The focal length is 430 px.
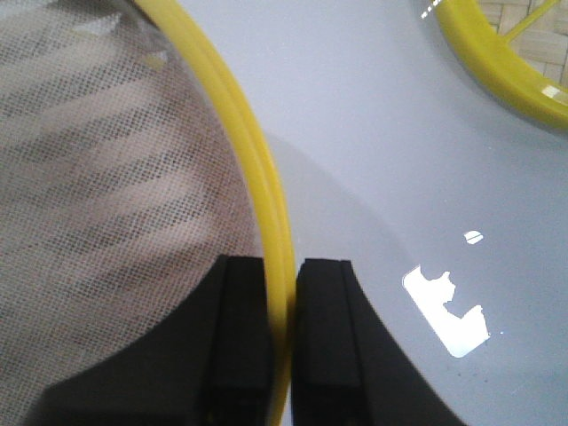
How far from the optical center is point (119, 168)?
153 mm

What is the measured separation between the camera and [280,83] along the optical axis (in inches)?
10.14

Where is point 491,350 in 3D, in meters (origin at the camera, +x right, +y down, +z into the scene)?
(0.115, 0.087, 0.245)

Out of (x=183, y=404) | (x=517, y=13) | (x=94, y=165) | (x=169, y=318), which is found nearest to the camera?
(x=183, y=404)

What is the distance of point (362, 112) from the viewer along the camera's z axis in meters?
0.257

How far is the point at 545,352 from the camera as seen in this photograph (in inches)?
9.64

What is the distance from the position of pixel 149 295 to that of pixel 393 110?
0.571ft

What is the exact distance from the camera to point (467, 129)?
257 millimetres

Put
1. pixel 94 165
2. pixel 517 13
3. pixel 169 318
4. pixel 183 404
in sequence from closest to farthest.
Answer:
pixel 183 404 → pixel 169 318 → pixel 94 165 → pixel 517 13

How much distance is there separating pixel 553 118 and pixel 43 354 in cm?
27.6

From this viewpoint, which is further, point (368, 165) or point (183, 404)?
point (368, 165)

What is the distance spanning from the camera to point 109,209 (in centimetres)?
15.4

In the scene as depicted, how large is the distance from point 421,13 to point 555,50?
0.076m

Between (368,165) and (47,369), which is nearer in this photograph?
(47,369)

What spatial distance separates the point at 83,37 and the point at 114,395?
0.124m

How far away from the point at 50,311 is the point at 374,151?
18.0 centimetres

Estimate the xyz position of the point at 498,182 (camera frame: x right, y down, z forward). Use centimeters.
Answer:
(12.4, -0.6, 25.4)

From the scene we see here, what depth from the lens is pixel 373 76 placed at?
0.259 metres

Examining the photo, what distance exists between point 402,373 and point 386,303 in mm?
177

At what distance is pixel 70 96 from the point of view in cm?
15.1

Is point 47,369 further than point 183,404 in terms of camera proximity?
Yes

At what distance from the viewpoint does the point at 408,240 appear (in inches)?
9.84

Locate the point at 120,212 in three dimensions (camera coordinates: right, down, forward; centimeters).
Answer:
(-5.8, 0.7, 15.4)
